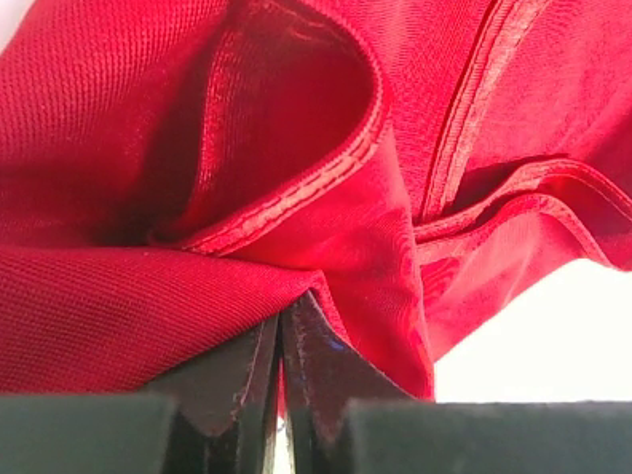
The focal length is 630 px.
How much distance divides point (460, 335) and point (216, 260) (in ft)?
0.470

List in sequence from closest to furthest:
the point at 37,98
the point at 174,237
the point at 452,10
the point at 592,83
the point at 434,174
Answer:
the point at 37,98
the point at 174,237
the point at 452,10
the point at 434,174
the point at 592,83

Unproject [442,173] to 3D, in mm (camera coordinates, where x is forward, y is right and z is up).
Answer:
(166, 33, 17)

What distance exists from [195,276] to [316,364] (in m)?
0.023

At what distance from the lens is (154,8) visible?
0.084 meters

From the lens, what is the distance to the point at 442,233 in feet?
0.583

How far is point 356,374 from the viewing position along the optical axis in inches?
3.41

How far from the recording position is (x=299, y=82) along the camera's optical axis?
110 mm

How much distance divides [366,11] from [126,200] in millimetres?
55

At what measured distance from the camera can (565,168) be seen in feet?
0.685

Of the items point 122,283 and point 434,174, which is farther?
point 434,174

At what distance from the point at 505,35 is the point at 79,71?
0.345 ft

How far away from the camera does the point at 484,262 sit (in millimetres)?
202

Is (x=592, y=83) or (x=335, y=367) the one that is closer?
(x=335, y=367)

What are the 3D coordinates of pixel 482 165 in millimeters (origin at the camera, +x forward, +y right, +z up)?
(181, 47, 21)

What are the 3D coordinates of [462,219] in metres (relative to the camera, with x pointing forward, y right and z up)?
(0.182, 0.042, 0.005)

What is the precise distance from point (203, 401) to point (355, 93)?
6.5 centimetres

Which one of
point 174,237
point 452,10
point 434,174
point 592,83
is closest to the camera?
point 174,237

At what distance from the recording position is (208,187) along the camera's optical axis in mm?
109

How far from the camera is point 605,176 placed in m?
0.227

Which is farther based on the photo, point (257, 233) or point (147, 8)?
point (257, 233)

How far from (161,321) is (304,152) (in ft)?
0.139

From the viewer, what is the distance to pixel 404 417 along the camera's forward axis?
33 mm
